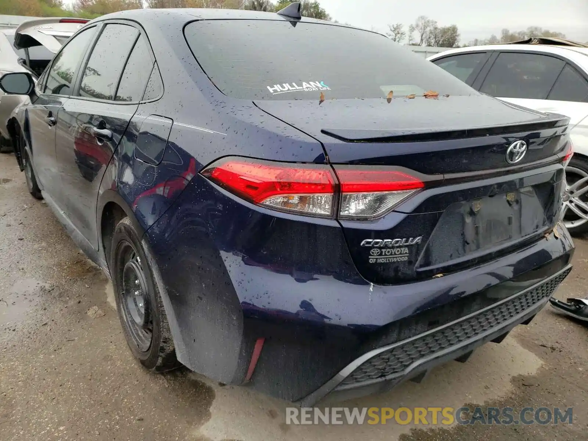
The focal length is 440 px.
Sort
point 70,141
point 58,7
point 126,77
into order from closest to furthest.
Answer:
point 126,77 → point 70,141 → point 58,7

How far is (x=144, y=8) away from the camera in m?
2.46

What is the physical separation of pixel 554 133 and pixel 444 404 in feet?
4.32

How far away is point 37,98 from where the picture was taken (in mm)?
3428

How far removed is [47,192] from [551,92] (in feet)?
14.9

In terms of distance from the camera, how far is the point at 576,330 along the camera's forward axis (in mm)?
2758

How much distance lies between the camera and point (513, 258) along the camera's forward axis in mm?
1740

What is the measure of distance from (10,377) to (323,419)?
61.1 inches

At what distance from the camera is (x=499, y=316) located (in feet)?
5.88

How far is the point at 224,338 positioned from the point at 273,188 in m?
0.57

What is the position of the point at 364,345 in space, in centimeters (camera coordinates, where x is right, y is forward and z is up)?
(22, 140, -39)

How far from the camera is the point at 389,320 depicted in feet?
4.58

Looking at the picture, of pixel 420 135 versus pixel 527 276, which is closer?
pixel 420 135

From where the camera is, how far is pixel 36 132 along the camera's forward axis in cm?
345

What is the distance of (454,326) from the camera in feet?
5.21

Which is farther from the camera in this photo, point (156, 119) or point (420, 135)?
point (156, 119)

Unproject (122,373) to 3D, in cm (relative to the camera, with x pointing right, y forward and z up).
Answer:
(-87, 225, -78)

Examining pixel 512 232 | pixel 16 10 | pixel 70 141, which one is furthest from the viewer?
pixel 16 10

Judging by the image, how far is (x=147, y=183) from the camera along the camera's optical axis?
1811 millimetres

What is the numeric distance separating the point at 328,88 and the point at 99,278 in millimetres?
2250

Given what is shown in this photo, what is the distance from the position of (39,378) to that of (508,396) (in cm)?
232

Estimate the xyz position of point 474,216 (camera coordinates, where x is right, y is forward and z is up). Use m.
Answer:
(0.65, 1.59, 0.02)
